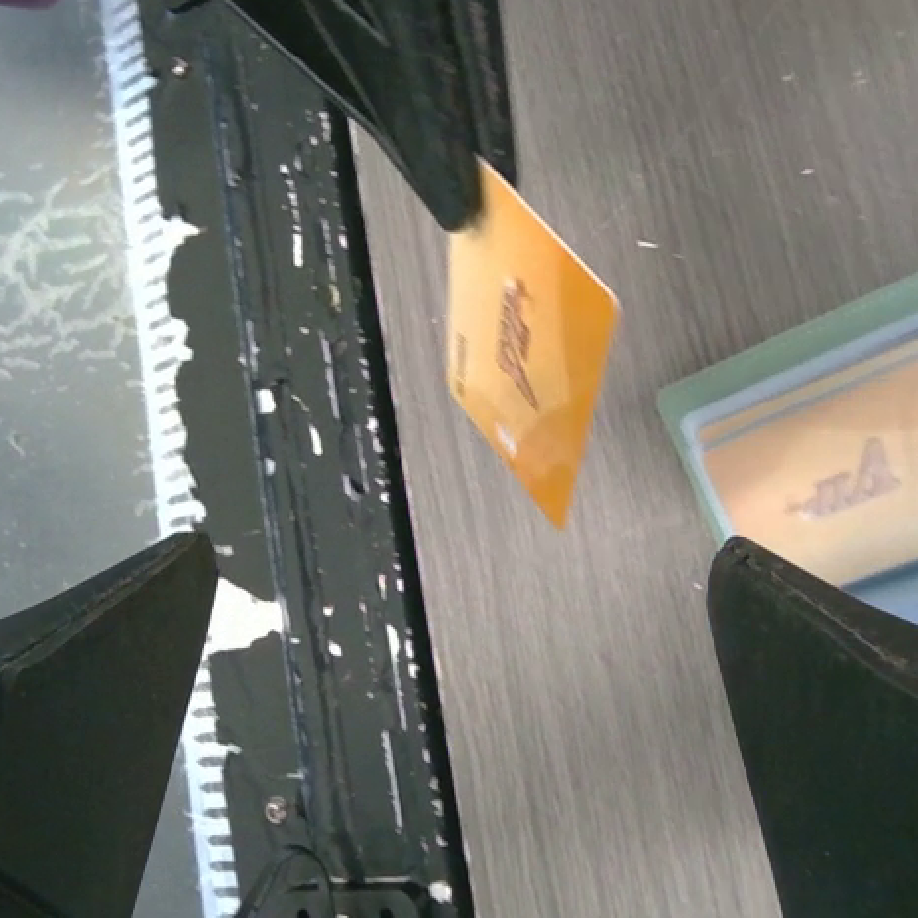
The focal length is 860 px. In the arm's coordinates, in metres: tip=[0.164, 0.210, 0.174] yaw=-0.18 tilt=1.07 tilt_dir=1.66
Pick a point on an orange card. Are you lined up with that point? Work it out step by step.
Orange card: at (532, 304)
Going straight down, the gripper lands at: (666, 563)
Gap right in the image ≈ 0.008 m (measured in the arm's xy plane; from this camera angle, the point appears left of the landing spot)
Gap up in the image ≈ 0.050 m
Image right, in the arm's axes = (cos(yaw), sin(yaw)) = (cos(-0.18), sin(-0.18)) = (0.984, -0.179)
Image up, in the arm's axes = (-sin(yaw), cos(yaw)) = (0.179, 0.984)
Move = gap right × image right + gap up × image up = 0.008 × (0.984, -0.179) + 0.050 × (0.179, 0.984) = (0.017, 0.048) m
Target = tip + move = (0.164, 0.210) + (0.017, 0.048) = (0.181, 0.258) m
Distance to move = √(0.017² + 0.048²) = 0.051 m
Lined up (within 0.02 m)? 0.051 ≥ 0.02, so no
